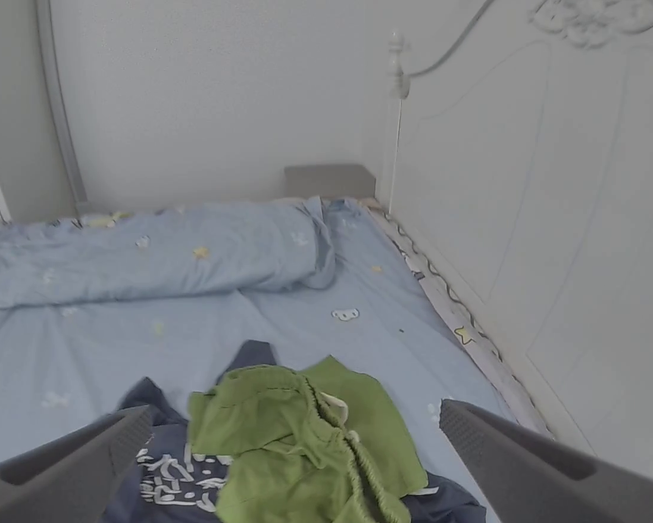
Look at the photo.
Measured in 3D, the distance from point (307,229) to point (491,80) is 19.5 inches.
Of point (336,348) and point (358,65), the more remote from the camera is point (358,65).
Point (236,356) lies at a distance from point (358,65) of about 56.4 inches.
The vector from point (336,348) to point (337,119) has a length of 50.0 inches.
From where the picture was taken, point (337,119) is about 57.7 inches away.
